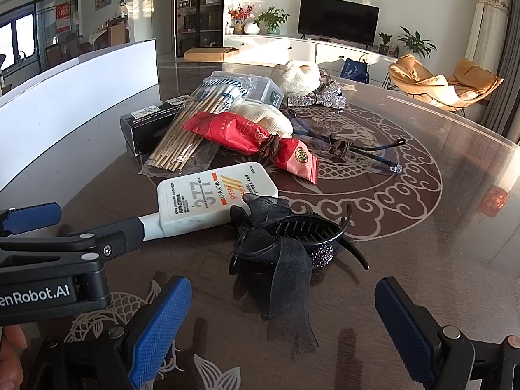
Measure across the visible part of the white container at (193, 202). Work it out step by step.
Real span ≈ 8.2 cm
Opposite edges: (159, 210), (274, 184)
Span in pixels = √((274 - 159)² + (210 - 184)²) = 118 px
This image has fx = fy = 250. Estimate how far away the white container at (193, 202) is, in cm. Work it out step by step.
Depth = focal length · real span / span in pixels = 250 · 8.2 / 118 = 17.4 cm
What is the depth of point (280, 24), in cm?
250.6
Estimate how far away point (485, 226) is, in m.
0.20
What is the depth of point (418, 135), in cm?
34.0
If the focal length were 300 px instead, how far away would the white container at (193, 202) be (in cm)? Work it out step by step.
Depth = focal length · real span / span in pixels = 300 · 8.2 / 118 = 20.8 cm
